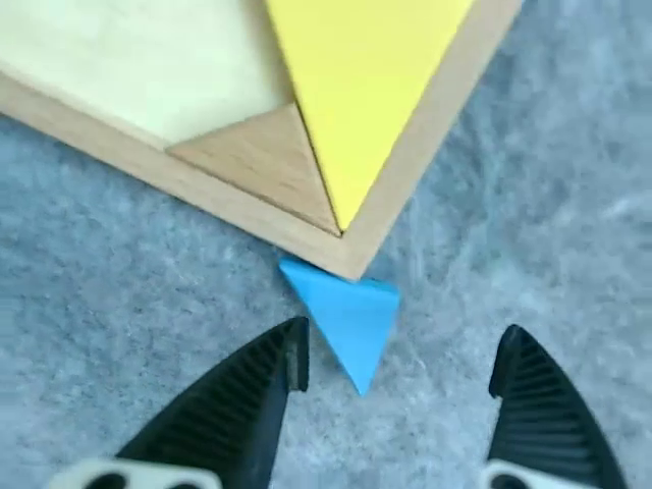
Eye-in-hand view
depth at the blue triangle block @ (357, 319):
13cm
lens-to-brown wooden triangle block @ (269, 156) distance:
11cm
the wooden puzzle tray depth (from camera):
11cm
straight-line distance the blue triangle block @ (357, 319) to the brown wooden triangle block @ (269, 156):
5cm
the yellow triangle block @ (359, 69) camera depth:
10cm
